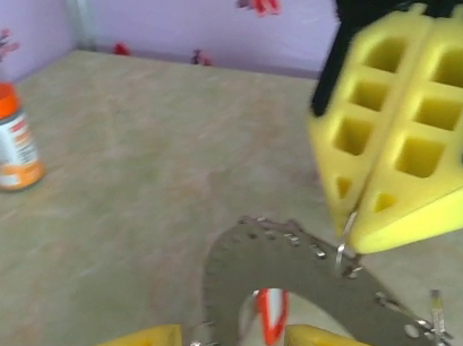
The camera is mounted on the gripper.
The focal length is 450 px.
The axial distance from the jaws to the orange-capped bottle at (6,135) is 34.1 centimeters.
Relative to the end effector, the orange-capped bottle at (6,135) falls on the left.
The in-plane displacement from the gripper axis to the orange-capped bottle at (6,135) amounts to 23.1 centimeters to the left and 10.7 centimeters down.
